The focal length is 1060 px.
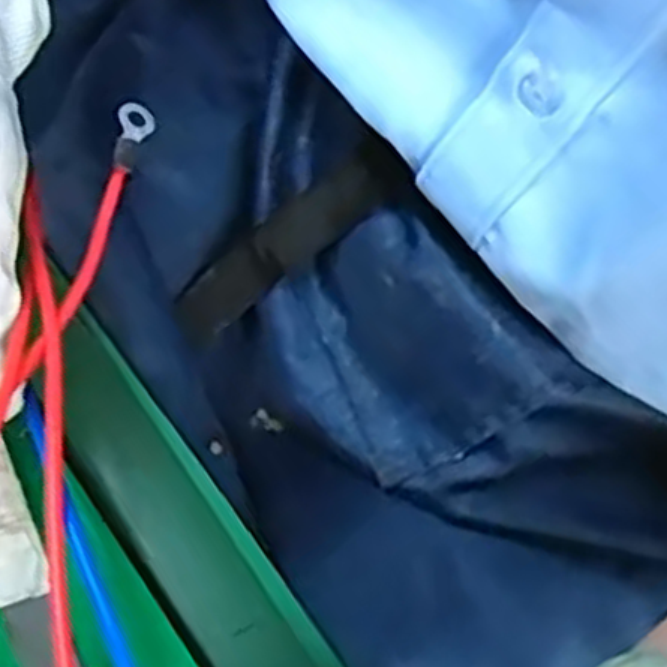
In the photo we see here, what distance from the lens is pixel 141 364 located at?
0.393 m

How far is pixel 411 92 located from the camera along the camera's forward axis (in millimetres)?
339

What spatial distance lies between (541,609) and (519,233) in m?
0.172

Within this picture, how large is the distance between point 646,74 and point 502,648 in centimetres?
23.1

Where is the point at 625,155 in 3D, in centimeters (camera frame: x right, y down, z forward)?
(7.8, -4.9, 29.7)

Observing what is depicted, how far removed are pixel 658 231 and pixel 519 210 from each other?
4.3 centimetres

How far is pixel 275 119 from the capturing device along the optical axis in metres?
0.457

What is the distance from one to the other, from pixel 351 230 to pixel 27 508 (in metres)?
0.206

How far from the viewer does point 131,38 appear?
1.532 ft

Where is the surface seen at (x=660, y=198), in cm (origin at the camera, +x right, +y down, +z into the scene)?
(8.4, -3.6, 29.0)

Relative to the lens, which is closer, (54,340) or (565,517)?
(54,340)

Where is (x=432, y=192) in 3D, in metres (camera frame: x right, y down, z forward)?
(0.031, -0.045, 0.344)

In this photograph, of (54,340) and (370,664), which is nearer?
(54,340)

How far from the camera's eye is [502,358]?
402mm

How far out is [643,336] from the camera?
0.332 meters

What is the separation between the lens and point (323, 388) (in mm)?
451

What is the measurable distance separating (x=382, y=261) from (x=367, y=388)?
6.2cm

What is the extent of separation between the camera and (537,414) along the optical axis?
0.406 meters

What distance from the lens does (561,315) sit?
0.340 meters

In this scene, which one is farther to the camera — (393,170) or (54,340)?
(393,170)

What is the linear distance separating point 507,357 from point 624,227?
0.104 meters
